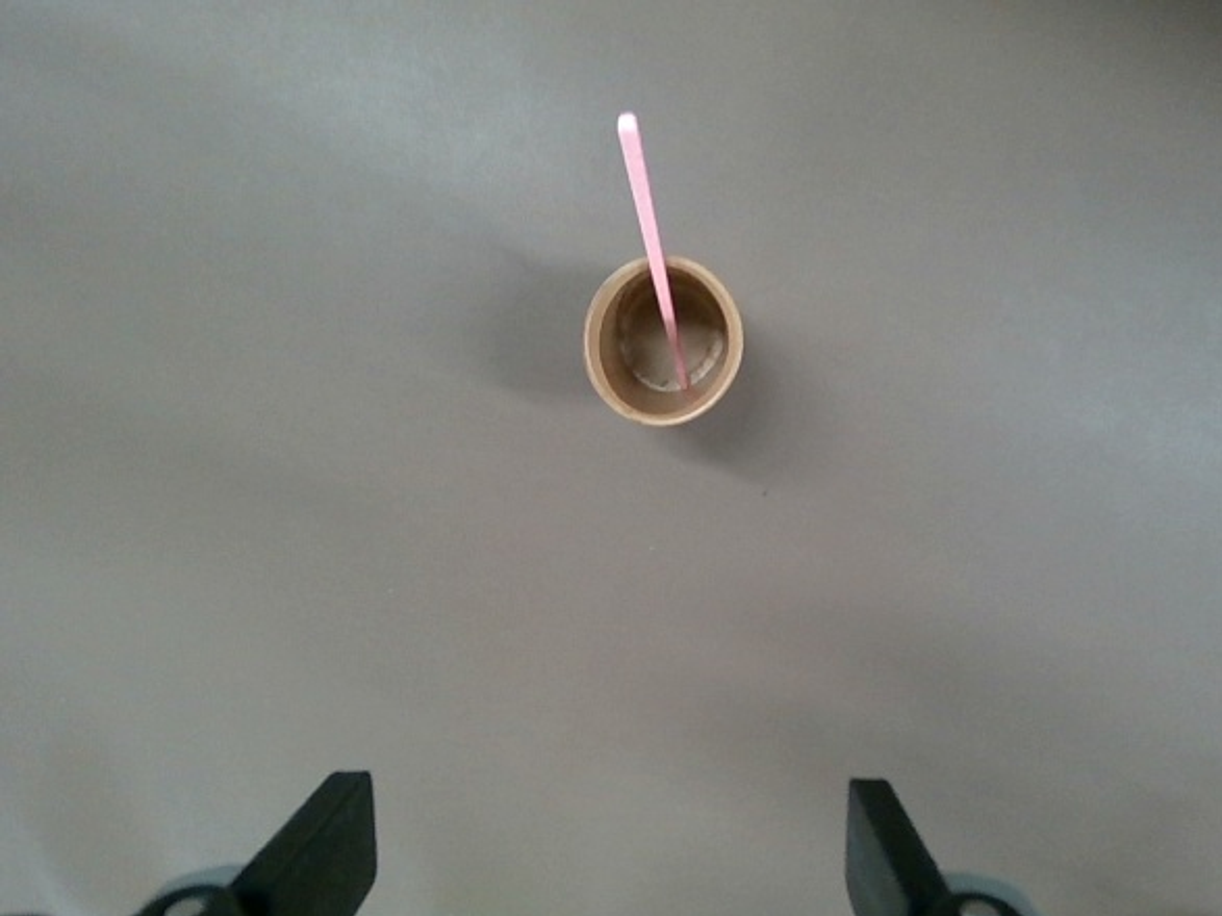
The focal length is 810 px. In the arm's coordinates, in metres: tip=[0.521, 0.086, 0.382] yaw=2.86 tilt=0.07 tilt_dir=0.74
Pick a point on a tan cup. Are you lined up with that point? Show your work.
Tan cup: at (640, 352)
Going straight down, the gripper lands at: (672, 488)
Offset right in the image ≈ -0.020 m
Offset up in the image ≈ 0.090 m
Image right, in the arm's axes = (cos(yaw), sin(yaw)) = (cos(2.86), sin(2.86)) = (-0.961, 0.278)
Image up, in the arm's axes = (-sin(yaw), cos(yaw)) = (-0.278, -0.961)
Move = offset right × image right + offset up × image up = -0.020 × (-0.961, 0.278) + 0.090 × (-0.278, -0.961) = (-0.006, -0.092) m
Target = tip + move = (0.521, 0.086) + (-0.006, -0.092) = (0.515, -0.006) m
Length of the move = √((-0.006)² + (-0.092)²) = 0.092 m
Lined up (within 0.02 m)? 0.092 ≥ 0.02, so no
